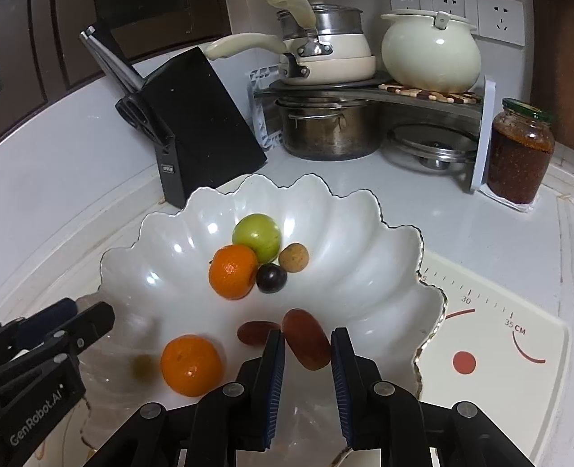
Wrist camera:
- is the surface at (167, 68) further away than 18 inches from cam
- No
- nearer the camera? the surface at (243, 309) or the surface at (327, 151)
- The surface at (243, 309)
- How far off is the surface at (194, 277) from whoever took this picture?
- 10.7 inches
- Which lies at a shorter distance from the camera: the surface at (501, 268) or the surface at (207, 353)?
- The surface at (207, 353)
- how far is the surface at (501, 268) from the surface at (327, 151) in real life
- 12.9 inches
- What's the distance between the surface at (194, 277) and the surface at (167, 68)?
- 10.9 inches
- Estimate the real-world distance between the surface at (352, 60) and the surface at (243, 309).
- 15.6 inches
